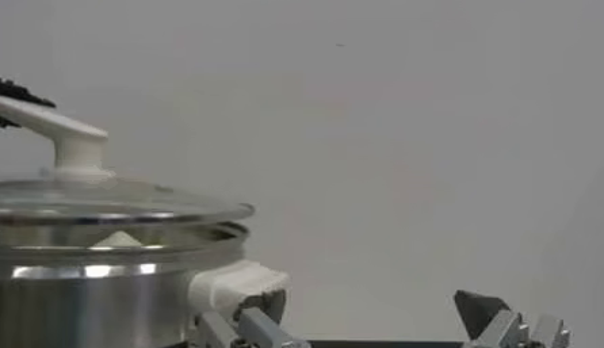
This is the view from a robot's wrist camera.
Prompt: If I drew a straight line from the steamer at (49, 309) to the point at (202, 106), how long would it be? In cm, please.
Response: 44.8 cm

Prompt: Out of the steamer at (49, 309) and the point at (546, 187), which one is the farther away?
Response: the point at (546, 187)

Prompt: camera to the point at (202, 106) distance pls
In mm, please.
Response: 689 mm

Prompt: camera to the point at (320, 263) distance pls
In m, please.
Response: 0.619 m

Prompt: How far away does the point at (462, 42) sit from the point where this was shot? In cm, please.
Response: 56.4 cm

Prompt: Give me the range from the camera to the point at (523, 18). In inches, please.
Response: 21.3 in

